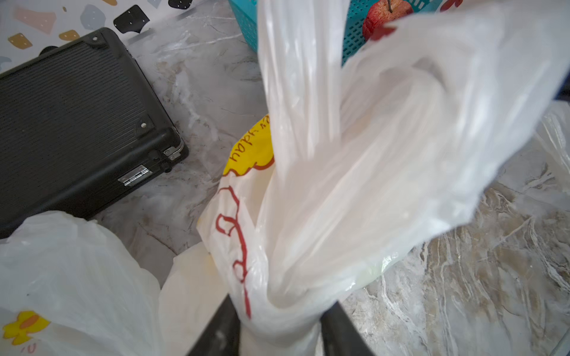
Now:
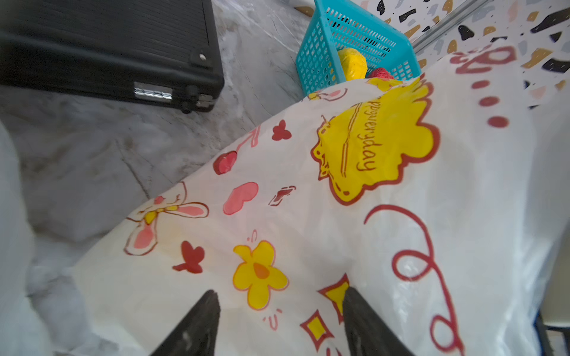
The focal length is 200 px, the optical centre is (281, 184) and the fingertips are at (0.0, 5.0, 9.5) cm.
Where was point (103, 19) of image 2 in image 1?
[75, 155]
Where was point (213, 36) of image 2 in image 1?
[149, 98]
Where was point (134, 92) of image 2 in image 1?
[125, 185]
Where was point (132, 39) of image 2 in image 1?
[99, 152]
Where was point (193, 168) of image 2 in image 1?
[196, 209]
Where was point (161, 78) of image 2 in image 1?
[128, 164]
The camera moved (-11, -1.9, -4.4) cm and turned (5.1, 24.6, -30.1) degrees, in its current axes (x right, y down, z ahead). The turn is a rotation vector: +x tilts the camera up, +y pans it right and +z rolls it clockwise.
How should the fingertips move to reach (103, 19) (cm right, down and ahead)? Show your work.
Match in image 1: (75, 155)
Lens distortion: small
Corrected for the turn = (75, 155) rotated by (-5.1, -24.6, 30.1) degrees = (-139, -60)
Shift in x = -139 - 103 = -242 px
Pixels from centre = -139 - 281 = -420 px
Depth = (focal length * move right - pixels from centre * move ahead) / shift = (200 * (-11) - (-420) * (-4.4)) / (-242) = (-2200 - 1848) / (-242) = -4048 / (-242) = 16.7 cm
Right of the camera ≈ -14.9 cm
Down from the camera ≈ -13.0 cm
Offset = (right, down, depth) - fingertips = (-14.9, -13.0, 16.7) - (0.0, 5.0, 9.5) = (-14.9, -18.0, 7.2) cm
Between the fingers? no
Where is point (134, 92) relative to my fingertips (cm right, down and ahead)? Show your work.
Match in image 1: (125, 185)
Lens distortion: small
Corrected for the turn = (125, 185) rotated by (-5.1, -24.6, 30.1) degrees = (-54, 49)
Shift in x = -54 - 134 = -188 px
Pixels from centre = -54 - 281 = -335 px
Depth = (focal length * move right - pixels from centre * move ahead) / shift = (200 * (-11) - (-335) * (-4.4)) / (-188) = (-2200 - 1474) / (-188) = -3674 / (-188) = 19.5 cm
Right of the camera ≈ -14.4 cm
Down from the camera ≈ -8.5 cm
Offset = (right, down, depth) - fingertips = (-14.4, -8.5, 19.5) - (0.0, 5.0, 9.5) = (-14.4, -13.5, 10.0) cm
Between the fingers? no
